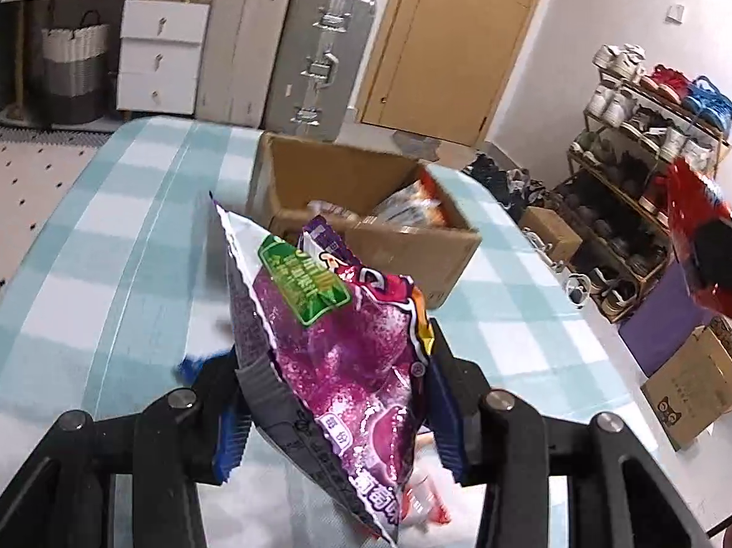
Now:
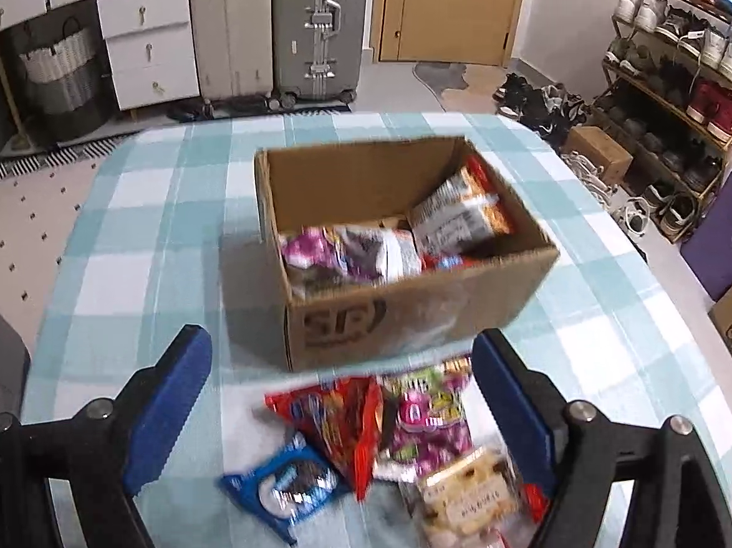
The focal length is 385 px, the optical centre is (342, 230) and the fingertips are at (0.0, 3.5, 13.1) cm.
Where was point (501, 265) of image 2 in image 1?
[435, 233]
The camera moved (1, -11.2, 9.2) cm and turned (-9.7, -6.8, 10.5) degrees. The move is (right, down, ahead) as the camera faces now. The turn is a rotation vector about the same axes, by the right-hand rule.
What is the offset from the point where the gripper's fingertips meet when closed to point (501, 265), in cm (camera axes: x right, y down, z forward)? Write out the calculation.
Match in image 1: (435, 233)
Lens distortion: small
With the camera's turn undone = (435, 233) rotated by (9.7, 6.8, -10.5) degrees = (480, 144)
Disparity in y = 144 − 265 = -121 px
Pixels from centre = 144 − 230 = -86 px
Depth = (focal length × move down − pixels from centre × move ahead) / disparity = (385 × (-11.2) − (-86) × 9.2) / (-121) = (-4312 − (-791.2)) / (-121) = -3520.8 / (-121) = 29.1 cm
Right of the camera ≈ 12.8 cm
Down from the camera ≈ 2.8 cm
Offset = (right, down, depth) − fingertips = (12.8, 2.8, 29.1) − (0.0, 3.5, 13.1) = (12.8, -0.7, 16.0) cm
Between the fingers? no
